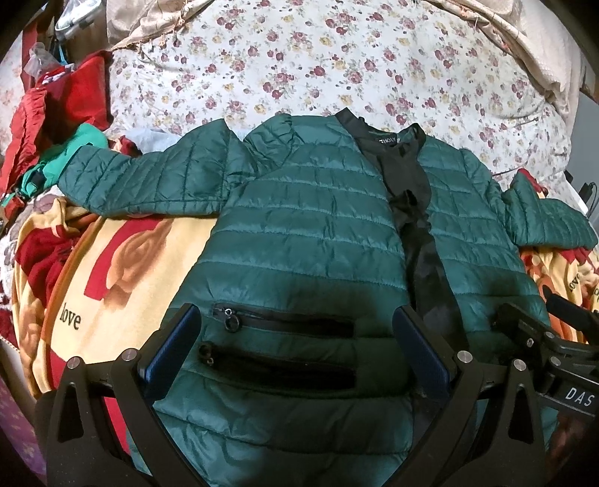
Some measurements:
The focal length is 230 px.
**Question:** Estimate how far from the lens the spot at (254, 292) is.
[a] 1.8 inches
[b] 3.7 inches
[c] 7.6 inches
**Answer:** [c] 7.6 inches

**Question:** Estimate how far from the lens the spot at (353, 53) is.
[a] 14.0 inches
[b] 33.3 inches
[c] 21.6 inches
**Answer:** [a] 14.0 inches

**Question:** Estimate how far from the lens the spot at (467, 345) is.
[a] 3.4 inches
[b] 6.0 inches
[c] 10.6 inches
[d] 1.9 inches
**Answer:** [b] 6.0 inches

**Question:** Estimate how far from the lens the spot at (152, 78) is.
[a] 11.2 inches
[b] 16.1 inches
**Answer:** [b] 16.1 inches

**Question:** Estimate how far from the lens the spot at (402, 149) is.
[a] 9.7 inches
[b] 13.8 inches
[c] 19.7 inches
[d] 28.1 inches
**Answer:** [b] 13.8 inches

**Question:** Estimate how far from the lens the spot at (238, 93) is.
[a] 31.3 inches
[b] 16.4 inches
[c] 4.5 inches
[d] 8.6 inches
**Answer:** [b] 16.4 inches

